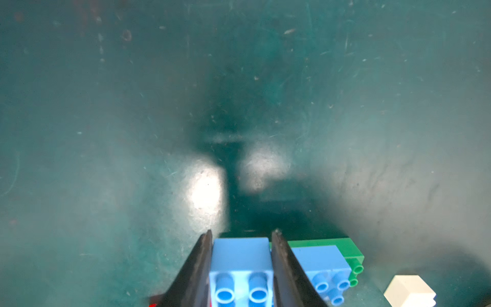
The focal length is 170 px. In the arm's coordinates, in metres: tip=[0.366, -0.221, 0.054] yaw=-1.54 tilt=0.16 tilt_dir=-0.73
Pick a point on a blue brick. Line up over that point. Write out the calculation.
Blue brick: pixel (241, 271)
Spot straight below the gripper: (243, 246)
Offset right in the picture ≈ -0.003 m
Offset up in the picture ≈ 0.002 m
Picture right, in the arm's axes = (cos(yaw), sin(yaw)) = (cos(-1.54), sin(-1.54)) = (0.031, -1.000)
Picture up, in the arm's axes = (-sin(yaw), cos(yaw)) = (1.000, 0.031)
Move = offset right × picture right + offset up × picture up = -0.003 × (0.031, -1.000) + 0.002 × (1.000, 0.031) = (0.002, 0.003) m
Target = tip + move = (0.366, -0.221) + (0.002, 0.003) = (0.368, -0.218) m
Length of the move = √(0.002² + 0.003²) = 0.004 m
Already lined up (within 0.02 m)? 0.004 < 0.02, so yes
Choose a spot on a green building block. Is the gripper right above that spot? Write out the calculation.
Green building block: pixel (352, 254)
Spot straight below the gripper: (243, 246)
Offset right in the picture ≈ 0.096 m
Offset up in the picture ≈ -0.051 m
Picture right, in the arm's axes = (cos(yaw), sin(yaw)) = (cos(-1.54), sin(-1.54)) = (0.031, -1.000)
Picture up, in the arm's axes = (-sin(yaw), cos(yaw)) = (1.000, 0.031)
Move = offset right × picture right + offset up × picture up = 0.096 × (0.031, -1.000) + (-0.051) × (1.000, 0.031) = (-0.048, -0.098) m
Target = tip + move = (0.366, -0.221) + (-0.048, -0.098) = (0.318, -0.319) m
Length of the move = √((-0.048)² + (-0.098)²) = 0.109 m
Lined up (within 0.02 m)? 0.109 ≥ 0.02, so no
